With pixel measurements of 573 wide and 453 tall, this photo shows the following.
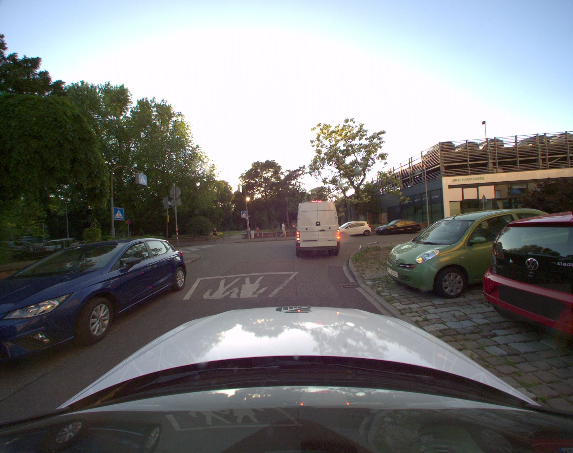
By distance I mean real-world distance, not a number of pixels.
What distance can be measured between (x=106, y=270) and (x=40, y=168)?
5.29 m

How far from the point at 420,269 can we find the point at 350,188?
2230cm

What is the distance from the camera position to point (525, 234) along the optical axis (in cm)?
270

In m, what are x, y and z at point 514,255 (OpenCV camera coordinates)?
(2.70, 0.36, 2.59)

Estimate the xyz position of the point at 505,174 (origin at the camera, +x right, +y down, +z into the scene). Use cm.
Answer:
(2390, -556, 2390)

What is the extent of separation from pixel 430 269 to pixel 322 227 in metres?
5.56

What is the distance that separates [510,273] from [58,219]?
144 feet

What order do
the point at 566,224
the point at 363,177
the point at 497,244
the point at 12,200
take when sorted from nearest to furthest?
the point at 566,224 < the point at 497,244 < the point at 12,200 < the point at 363,177

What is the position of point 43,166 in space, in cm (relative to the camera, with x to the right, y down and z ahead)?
(-691, -163, 600)

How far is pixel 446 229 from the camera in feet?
15.3

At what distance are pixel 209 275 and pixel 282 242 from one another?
11652 mm

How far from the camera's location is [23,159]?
18.8 feet

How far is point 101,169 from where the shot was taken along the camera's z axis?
7.19m

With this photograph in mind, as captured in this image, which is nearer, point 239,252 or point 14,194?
point 14,194

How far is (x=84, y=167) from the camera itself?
668 centimetres

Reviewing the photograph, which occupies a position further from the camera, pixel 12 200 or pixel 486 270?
pixel 12 200

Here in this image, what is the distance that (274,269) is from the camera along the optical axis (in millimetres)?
7630

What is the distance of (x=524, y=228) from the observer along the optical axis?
272 cm

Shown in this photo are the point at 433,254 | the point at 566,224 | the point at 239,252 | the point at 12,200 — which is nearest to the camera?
the point at 566,224

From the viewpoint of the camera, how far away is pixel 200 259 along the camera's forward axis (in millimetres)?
11651

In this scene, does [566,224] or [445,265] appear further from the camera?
[445,265]

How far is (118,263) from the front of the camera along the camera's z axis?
12.0ft

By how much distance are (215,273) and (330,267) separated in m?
4.06
